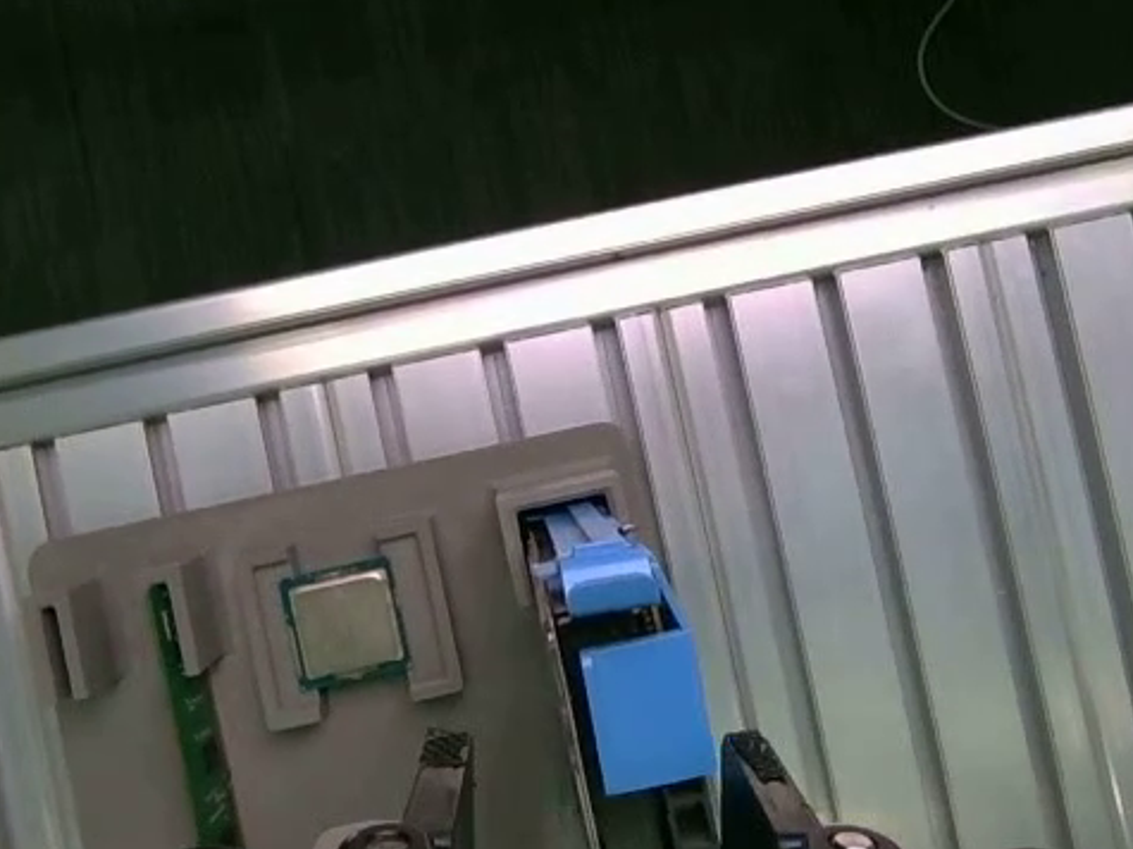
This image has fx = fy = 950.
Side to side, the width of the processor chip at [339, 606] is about 0.034 m.
